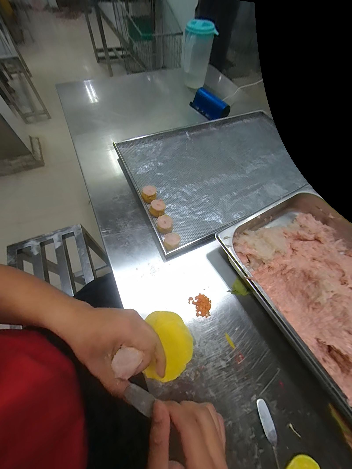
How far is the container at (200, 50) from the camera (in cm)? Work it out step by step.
Endpoints: (207, 19), (187, 87)
Real size ≈ 30.3 cm
Size in pixels = √((207 - 187)² + (87 - 19)²) = 71 px
Focal length ≈ 160 px
Distance = focal length × real size / size in pixels = 160 × 30.3 / 71 = 68.3 cm
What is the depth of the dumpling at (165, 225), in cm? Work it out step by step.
Endpoints: (165, 214), (165, 234)
Real size ≈ 5.0 cm
Size in pixels = 234 - 214 = 20 px
Distance = focal length × real size / size in pixels = 160 × 5.0 / 20 = 40.0 cm
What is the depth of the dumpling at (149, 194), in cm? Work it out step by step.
Endpoints: (149, 185), (149, 203)
Real size ≈ 5.0 cm
Size in pixels = 203 - 185 = 18 px
Distance = focal length × real size / size in pixels = 160 × 5.0 / 18 = 44.4 cm
